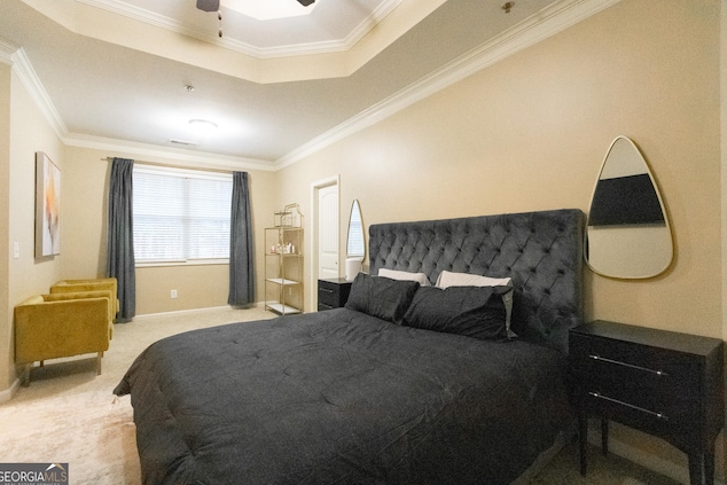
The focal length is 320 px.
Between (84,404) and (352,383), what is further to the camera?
(84,404)

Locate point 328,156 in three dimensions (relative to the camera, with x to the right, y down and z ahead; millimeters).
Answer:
(-488, -1197, 4436)

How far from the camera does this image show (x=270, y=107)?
3.49m

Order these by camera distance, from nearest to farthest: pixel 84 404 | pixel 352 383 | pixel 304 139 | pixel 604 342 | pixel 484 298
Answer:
pixel 352 383, pixel 604 342, pixel 484 298, pixel 84 404, pixel 304 139

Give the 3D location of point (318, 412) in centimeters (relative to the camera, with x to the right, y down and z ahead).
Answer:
(-15, 57, 107)

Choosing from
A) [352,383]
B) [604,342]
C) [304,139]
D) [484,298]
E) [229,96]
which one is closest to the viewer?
[352,383]

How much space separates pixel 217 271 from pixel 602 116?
5.52 meters

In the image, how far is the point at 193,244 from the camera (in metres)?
5.34

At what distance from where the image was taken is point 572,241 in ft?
6.21

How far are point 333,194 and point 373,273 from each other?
153 centimetres

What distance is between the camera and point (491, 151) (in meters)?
2.43

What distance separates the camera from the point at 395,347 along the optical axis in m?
1.78

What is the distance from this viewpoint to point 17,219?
2.62 metres

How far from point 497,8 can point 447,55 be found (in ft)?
1.72

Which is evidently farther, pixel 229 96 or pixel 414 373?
pixel 229 96

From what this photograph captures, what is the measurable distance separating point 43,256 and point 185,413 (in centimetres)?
336

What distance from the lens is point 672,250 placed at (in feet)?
5.32

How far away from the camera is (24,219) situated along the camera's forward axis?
2782 mm

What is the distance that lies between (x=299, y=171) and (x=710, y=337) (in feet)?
15.7

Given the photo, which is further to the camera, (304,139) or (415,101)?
(304,139)

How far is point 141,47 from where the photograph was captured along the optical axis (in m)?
2.45

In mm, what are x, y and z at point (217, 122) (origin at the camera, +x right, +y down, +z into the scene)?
(-1805, -1485, 3925)

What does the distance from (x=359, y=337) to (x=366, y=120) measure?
263 centimetres
